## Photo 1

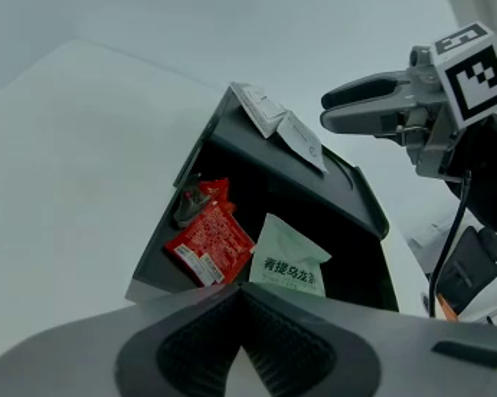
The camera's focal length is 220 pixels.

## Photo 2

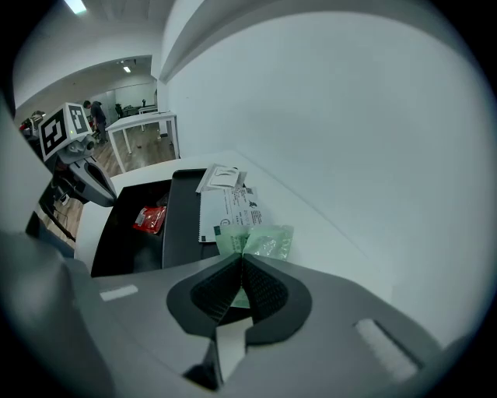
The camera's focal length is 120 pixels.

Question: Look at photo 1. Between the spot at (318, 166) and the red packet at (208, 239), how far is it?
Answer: It's about 16.4 centimeters.

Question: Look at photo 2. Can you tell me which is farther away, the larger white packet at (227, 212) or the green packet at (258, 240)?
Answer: The farther one is the larger white packet.

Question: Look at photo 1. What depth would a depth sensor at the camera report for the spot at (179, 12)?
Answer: It's about 30.2 centimeters away.

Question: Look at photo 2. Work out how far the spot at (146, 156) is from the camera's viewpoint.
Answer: I'd estimate 174.3 centimeters.

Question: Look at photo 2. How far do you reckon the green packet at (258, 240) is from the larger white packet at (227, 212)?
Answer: About 6.4 centimeters apart.

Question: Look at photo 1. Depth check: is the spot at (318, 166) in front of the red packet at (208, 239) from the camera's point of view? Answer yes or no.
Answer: no

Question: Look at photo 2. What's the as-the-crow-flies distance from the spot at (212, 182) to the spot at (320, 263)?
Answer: About 27.7 centimeters apart.

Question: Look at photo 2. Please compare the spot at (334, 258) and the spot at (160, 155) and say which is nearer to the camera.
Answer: That's the spot at (334, 258).

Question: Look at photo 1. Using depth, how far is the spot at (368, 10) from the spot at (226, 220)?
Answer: Roughly 55.2 centimeters in a straight line.

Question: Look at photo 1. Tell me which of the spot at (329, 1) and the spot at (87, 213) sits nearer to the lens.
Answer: The spot at (87, 213) is nearer.

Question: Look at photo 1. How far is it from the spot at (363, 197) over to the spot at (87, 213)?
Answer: Close to 32.5 centimeters.

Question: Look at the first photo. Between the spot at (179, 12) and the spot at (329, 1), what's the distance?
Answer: approx 30.5 centimeters

